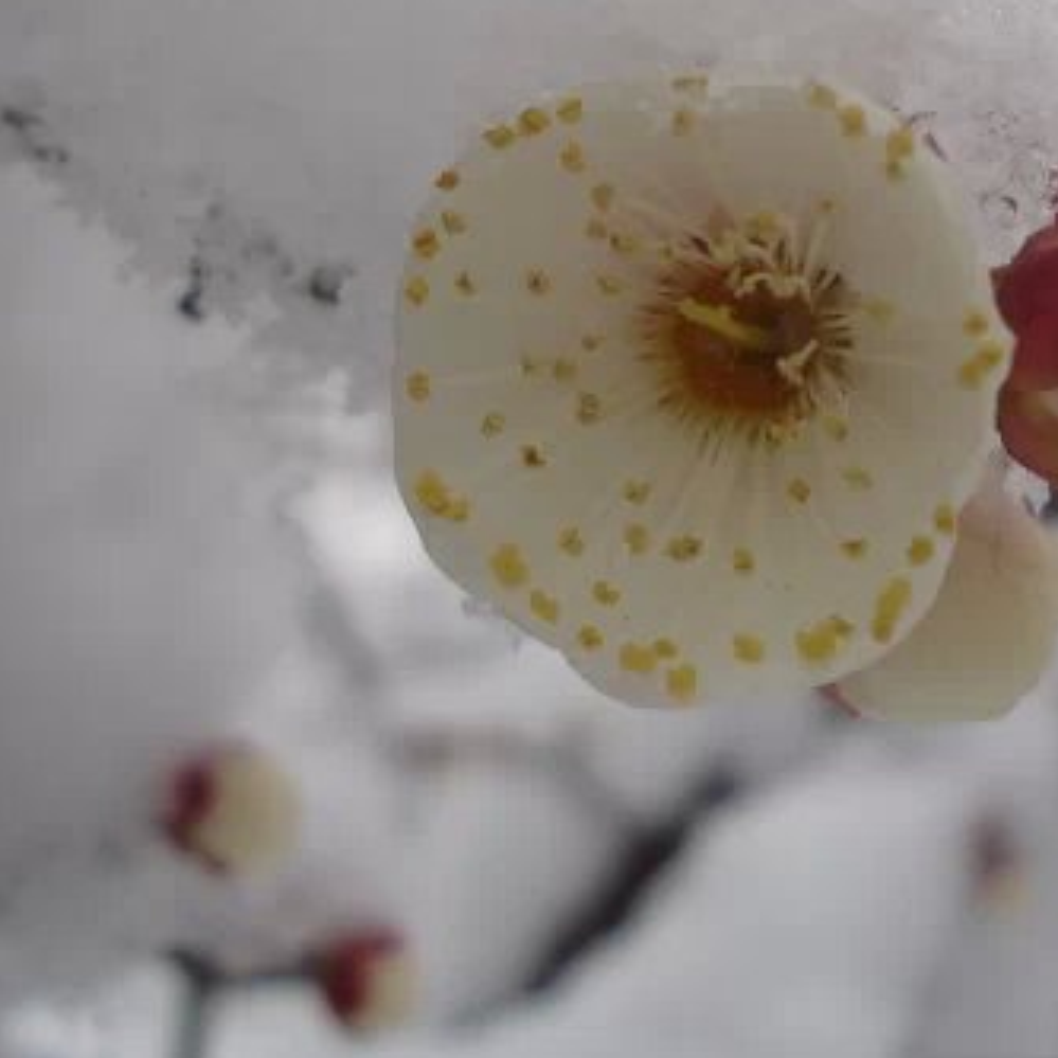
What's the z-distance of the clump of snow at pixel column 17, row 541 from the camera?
Estimated at 0.123m.

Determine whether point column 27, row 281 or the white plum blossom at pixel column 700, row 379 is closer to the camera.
I'd say the white plum blossom at pixel column 700, row 379.

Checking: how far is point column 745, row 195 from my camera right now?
0.093m or so.

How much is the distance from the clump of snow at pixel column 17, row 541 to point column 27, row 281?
Around 0.013m.

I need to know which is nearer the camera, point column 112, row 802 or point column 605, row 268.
It's point column 605, row 268.

